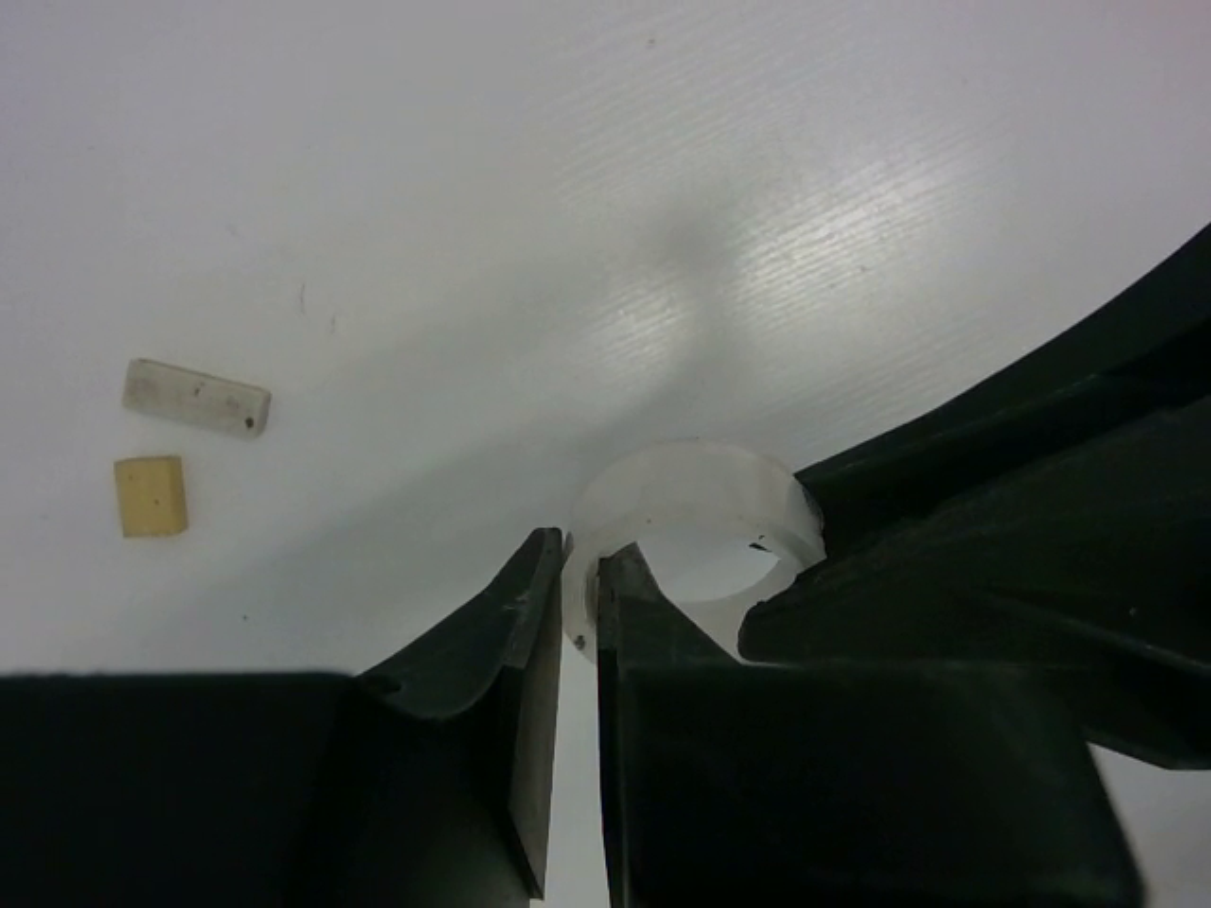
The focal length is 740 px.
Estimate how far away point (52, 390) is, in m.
0.30
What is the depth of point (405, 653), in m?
0.09
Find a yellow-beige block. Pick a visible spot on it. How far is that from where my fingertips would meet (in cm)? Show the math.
Where the fingertips would meet: at (581, 545), depth ≈ 14.9 cm
Yellow-beige block: at (148, 481), depth ≈ 29.9 cm
Forward = object depth − fingertip depth = 29.9 − 14.9 = 15.0 cm
Right of the fingertips ≈ -18.3 cm
Down from the fingertips ≈ -0.9 cm
Straight-line distance = √(forward² + right² + down²) = √(15.0² + (-18.3)² + (-0.9)²) = 23.7 cm
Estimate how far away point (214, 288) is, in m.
0.30
